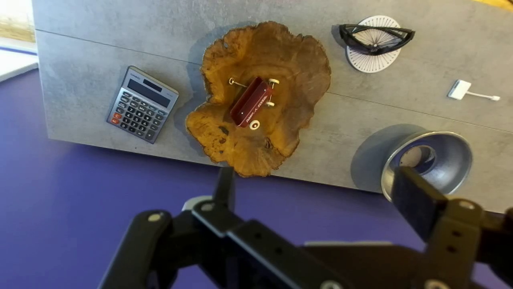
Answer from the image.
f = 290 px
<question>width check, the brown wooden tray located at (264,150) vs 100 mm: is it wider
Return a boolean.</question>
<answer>true</answer>
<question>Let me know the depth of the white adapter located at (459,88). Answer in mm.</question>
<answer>roughly 608 mm</answer>
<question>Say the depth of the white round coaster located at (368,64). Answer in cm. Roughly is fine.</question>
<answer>roughly 57 cm</answer>
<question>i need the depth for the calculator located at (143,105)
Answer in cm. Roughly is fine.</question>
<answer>roughly 59 cm</answer>
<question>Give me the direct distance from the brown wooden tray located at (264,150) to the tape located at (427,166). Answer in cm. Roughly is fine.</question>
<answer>roughly 39 cm</answer>
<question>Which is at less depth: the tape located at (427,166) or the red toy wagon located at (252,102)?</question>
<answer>the red toy wagon</answer>
